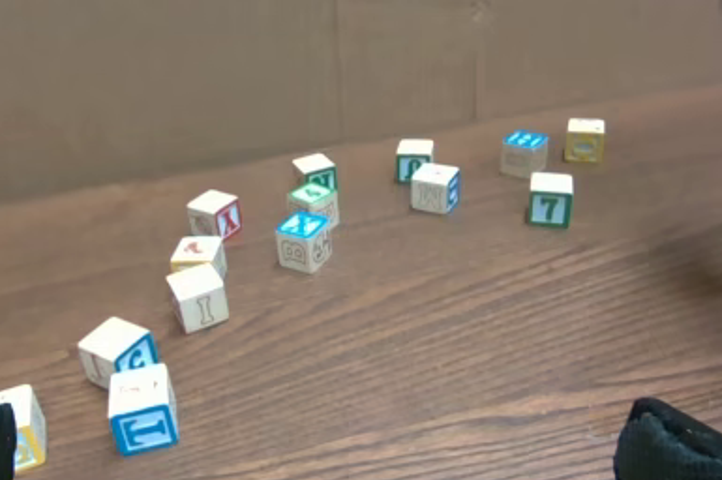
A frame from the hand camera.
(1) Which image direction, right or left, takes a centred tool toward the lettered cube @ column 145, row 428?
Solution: Left
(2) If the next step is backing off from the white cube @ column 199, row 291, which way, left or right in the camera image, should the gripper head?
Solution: Right
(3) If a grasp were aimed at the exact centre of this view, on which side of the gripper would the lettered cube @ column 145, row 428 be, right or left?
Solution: Left
